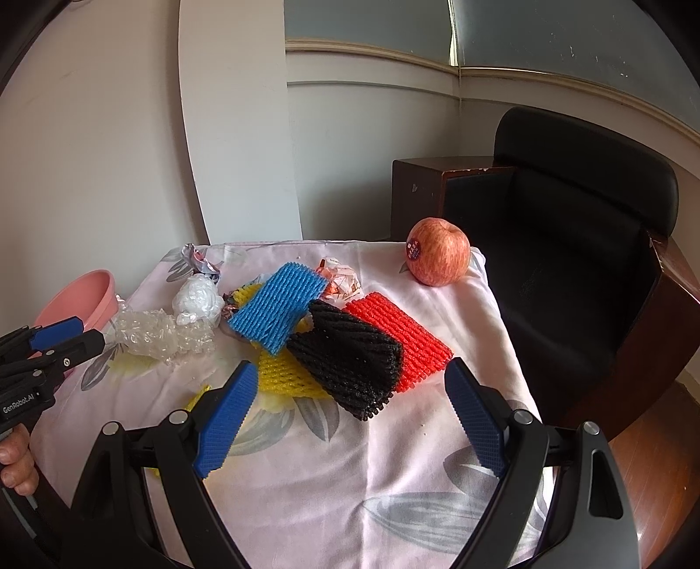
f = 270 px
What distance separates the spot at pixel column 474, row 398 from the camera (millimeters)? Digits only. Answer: 83
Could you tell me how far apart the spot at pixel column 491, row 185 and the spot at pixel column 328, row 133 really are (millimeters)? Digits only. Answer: 615
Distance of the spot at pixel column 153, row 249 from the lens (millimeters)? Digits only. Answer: 643
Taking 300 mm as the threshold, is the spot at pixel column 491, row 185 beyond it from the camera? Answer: yes
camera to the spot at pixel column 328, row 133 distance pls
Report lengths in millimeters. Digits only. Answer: 891
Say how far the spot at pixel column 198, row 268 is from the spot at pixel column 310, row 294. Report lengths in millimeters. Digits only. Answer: 157
